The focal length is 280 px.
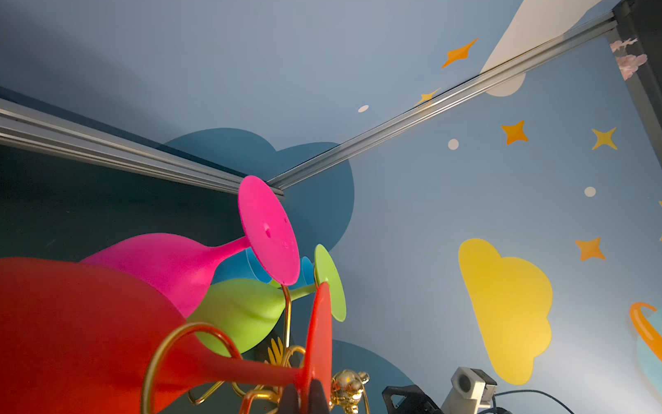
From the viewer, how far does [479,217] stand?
757 millimetres

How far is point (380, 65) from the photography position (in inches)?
20.60

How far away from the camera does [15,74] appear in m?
0.259

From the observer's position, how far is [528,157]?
0.743 meters

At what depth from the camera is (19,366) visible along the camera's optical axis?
7.7 cm

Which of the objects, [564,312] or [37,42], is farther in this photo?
[564,312]

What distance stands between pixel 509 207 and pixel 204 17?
749 mm

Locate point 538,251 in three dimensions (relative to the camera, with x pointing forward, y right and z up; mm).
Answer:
(727, 494, -106)

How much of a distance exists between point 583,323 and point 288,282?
2.722ft

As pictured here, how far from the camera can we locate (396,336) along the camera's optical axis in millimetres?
785

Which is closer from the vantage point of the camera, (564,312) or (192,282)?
(192,282)

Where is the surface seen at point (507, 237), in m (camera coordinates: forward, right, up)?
(0.742, 0.432, -0.075)

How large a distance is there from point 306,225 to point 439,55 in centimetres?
51.1

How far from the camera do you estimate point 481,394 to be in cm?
36.8

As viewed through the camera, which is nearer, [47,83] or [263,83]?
[47,83]

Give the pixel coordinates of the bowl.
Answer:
(39, 347)

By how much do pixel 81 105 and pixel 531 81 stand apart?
90.0 centimetres

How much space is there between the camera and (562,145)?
730 mm
